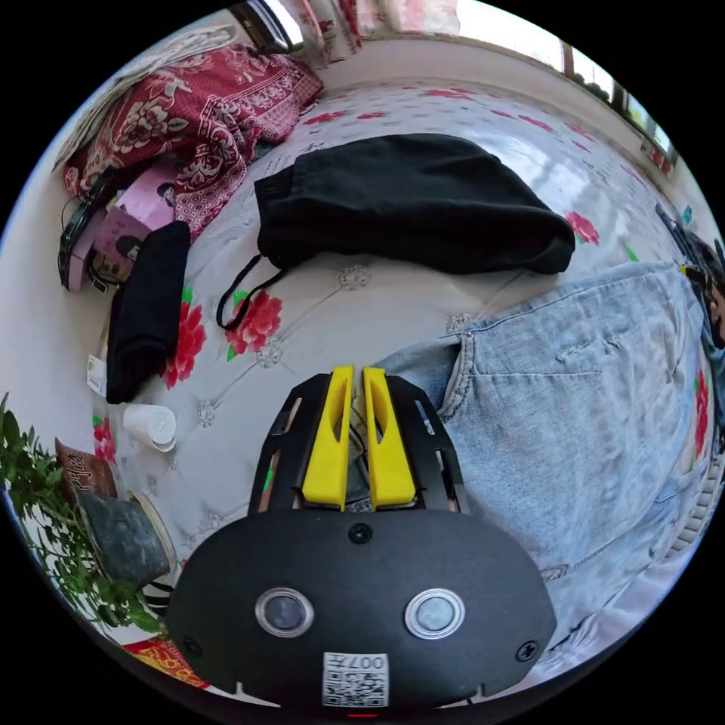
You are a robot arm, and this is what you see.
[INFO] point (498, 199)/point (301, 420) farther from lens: point (498, 199)
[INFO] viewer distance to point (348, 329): 18.1 centimetres
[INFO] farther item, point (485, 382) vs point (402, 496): point (485, 382)
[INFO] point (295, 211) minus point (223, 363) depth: -5.3 centimetres
